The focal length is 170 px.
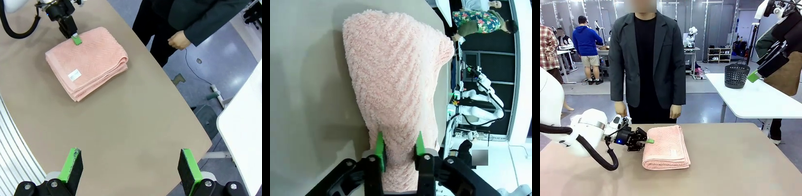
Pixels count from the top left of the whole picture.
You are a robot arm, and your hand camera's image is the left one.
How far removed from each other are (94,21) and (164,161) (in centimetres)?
64.3

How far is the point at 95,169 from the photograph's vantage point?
0.533 metres

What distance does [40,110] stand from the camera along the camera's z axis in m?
0.529

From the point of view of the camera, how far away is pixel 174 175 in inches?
24.05

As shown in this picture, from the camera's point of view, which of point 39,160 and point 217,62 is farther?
point 217,62

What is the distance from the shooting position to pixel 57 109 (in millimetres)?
550

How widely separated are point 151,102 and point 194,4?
1.449 ft

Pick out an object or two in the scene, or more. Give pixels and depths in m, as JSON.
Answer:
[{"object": "towel", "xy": [88, 63], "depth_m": 0.571}]

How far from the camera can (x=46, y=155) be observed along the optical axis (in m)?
0.495

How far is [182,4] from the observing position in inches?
25.23

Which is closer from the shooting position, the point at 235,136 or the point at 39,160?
the point at 39,160

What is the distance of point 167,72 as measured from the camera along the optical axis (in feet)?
6.009

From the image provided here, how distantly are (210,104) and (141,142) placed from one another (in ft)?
5.164

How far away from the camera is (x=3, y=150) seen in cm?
56.3

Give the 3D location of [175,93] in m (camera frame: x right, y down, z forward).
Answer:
(0.188, -0.021, 0.715)

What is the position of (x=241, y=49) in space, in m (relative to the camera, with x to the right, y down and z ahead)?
(1.919, -0.849, 2.531)

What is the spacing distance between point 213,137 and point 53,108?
1230 mm
